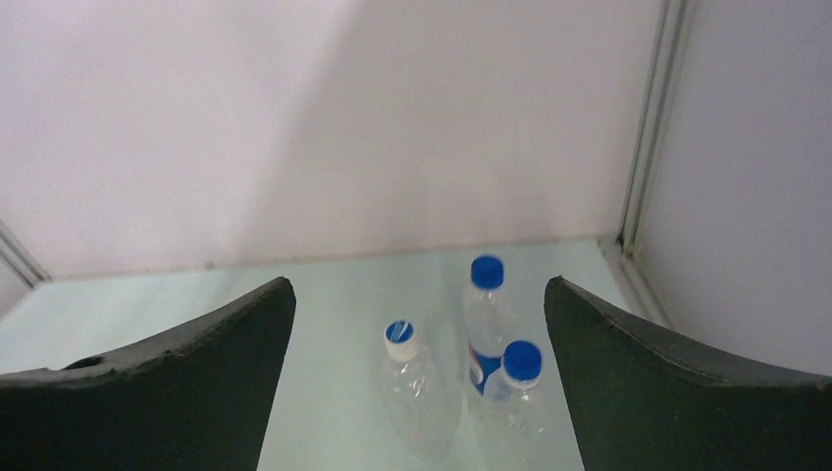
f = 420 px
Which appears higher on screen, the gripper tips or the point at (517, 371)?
the gripper tips

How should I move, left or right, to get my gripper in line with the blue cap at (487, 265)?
right

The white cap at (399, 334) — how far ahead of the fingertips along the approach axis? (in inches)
3.3 in

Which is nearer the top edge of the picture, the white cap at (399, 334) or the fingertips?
the fingertips

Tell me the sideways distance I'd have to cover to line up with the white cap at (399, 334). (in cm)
1.6 cm to the left

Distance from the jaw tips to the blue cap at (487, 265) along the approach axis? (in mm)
143 mm

